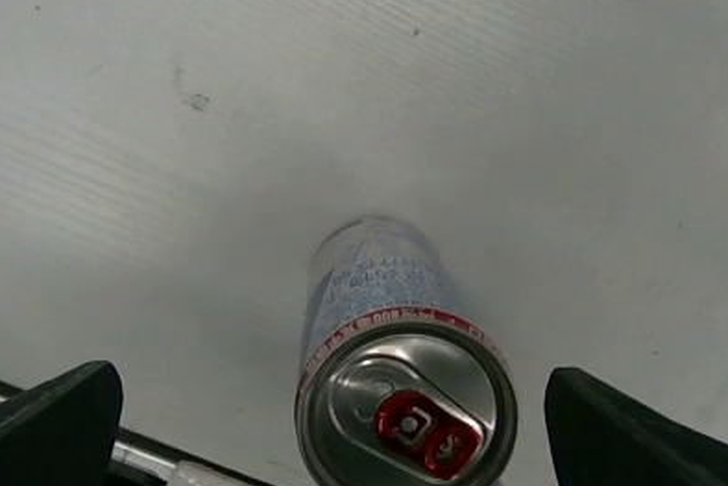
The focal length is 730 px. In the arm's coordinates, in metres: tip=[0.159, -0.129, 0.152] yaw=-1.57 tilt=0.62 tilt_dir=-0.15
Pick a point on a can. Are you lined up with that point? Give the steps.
Can: pixel (405, 392)
Where the gripper would land if it went straight down: (328, 364)
Offset right in the picture ≈ 0.016 m
Offset up in the picture ≈ -0.006 m
Picture right, in the arm's axes = (cos(yaw), sin(yaw)) = (cos(-1.57), sin(-1.57)) = (0.001, -1.000)
Picture up, in the arm's axes = (-sin(yaw), cos(yaw)) = (1.000, 0.001)
Move = offset right × picture right + offset up × picture up = 0.016 × (0.001, -1.000) + (-0.006) × (1.000, 0.001) = (-0.006, -0.016) m
New position = tip + move = (0.159, -0.129) + (-0.006, -0.016) = (0.153, -0.145) m
Length of the move = √((-0.006)² + (-0.016)²) = 0.017 m
Lined up (within 0.02 m)? 0.017 < 0.02, so yes
